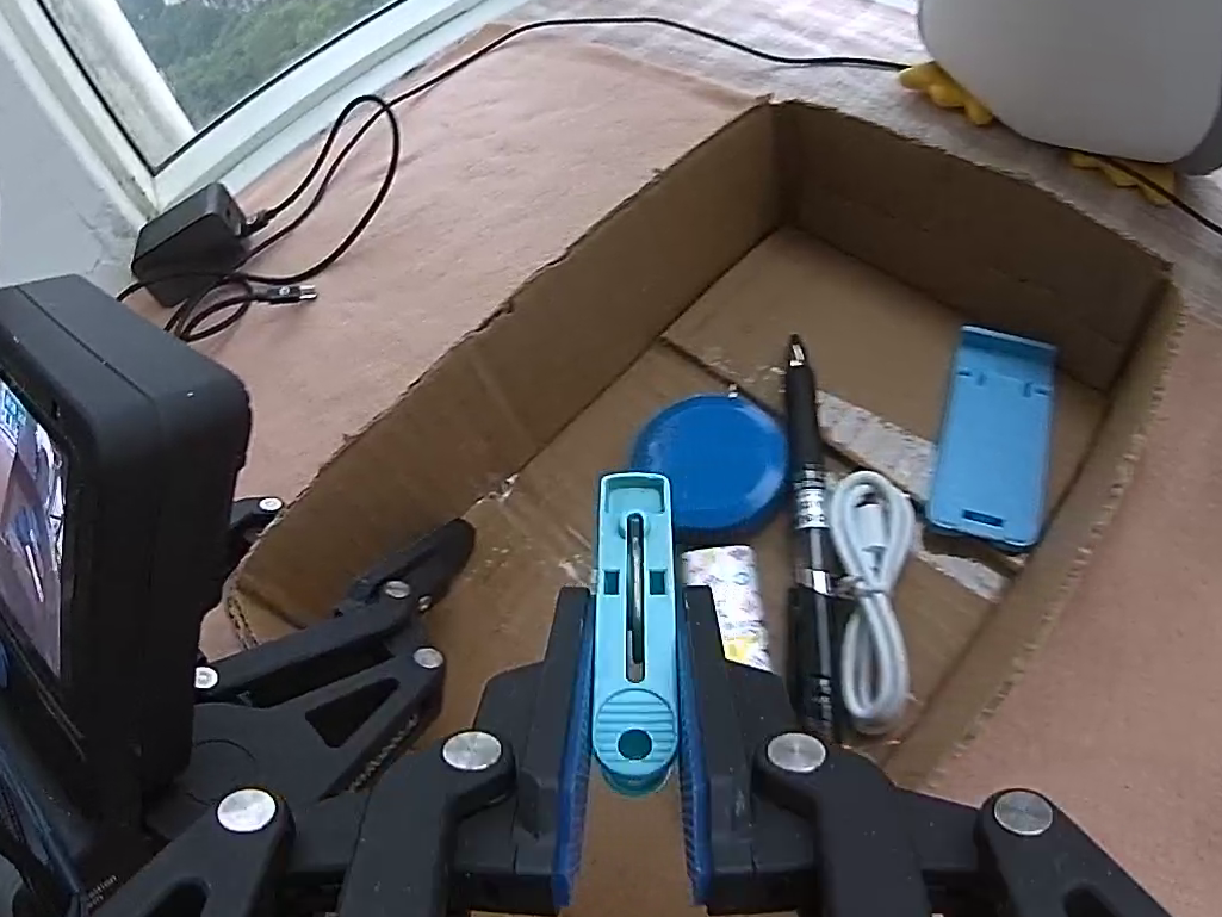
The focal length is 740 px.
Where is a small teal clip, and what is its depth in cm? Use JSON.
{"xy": [632, 707], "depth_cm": 9.7}
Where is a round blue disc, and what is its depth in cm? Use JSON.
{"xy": [719, 448], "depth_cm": 23.2}
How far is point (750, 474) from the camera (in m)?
0.23
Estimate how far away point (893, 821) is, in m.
0.06
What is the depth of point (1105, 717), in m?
0.17
